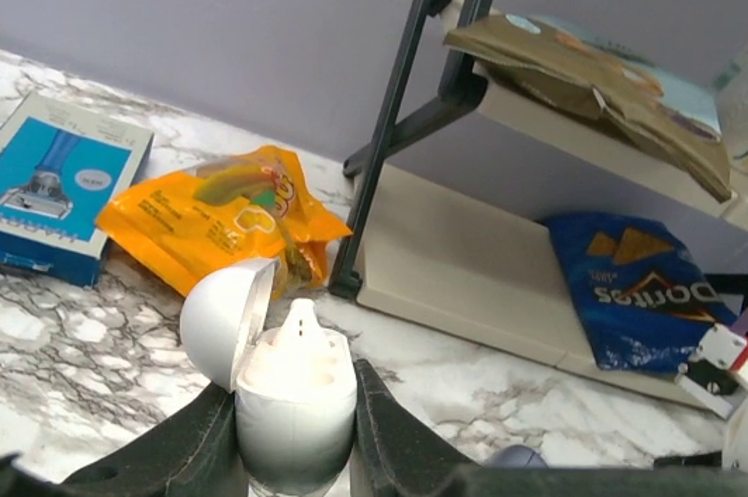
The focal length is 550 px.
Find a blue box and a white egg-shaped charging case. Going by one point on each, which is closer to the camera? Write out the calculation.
Blue box: pixel (27, 201), depth: about 41.5 cm
White egg-shaped charging case: pixel (288, 374), depth: about 11.1 cm
Compare the depths: 11.1 < 41.5
Answer: white egg-shaped charging case
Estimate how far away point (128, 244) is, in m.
0.417
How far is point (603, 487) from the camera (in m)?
0.034
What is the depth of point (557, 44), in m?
0.367
